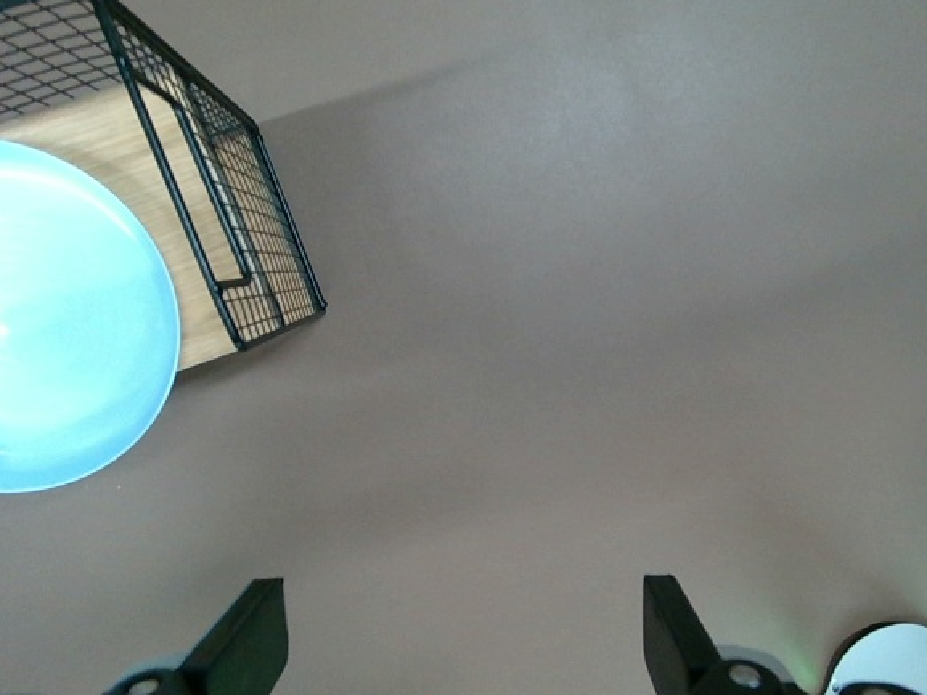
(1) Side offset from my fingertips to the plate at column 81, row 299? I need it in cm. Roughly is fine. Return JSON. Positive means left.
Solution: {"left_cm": 22}
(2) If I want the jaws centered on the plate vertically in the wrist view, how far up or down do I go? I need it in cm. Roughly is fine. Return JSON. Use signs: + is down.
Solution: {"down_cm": -7}
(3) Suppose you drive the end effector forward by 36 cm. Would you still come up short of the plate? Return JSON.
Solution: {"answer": false}
